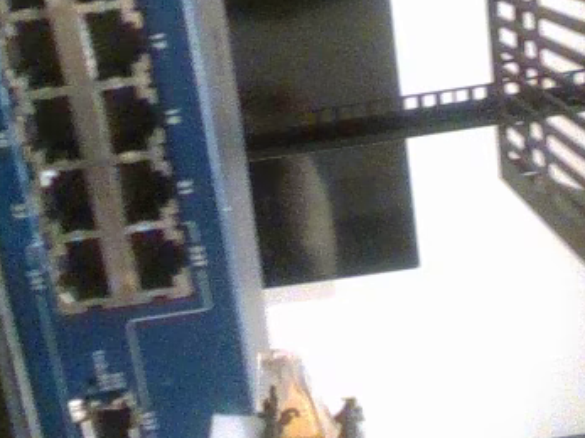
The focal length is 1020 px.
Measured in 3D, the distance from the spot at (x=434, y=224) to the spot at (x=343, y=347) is 1.6 feet.
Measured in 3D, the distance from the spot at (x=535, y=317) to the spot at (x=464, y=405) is 1.4 feet.
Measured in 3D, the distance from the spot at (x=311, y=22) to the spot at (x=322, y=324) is 7.1 feet.
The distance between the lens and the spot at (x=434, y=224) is 10.5 feet.
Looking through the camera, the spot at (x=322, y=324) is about 10.6 feet away.
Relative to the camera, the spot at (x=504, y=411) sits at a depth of 11.7 feet.
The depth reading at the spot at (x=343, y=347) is 10.7 feet.
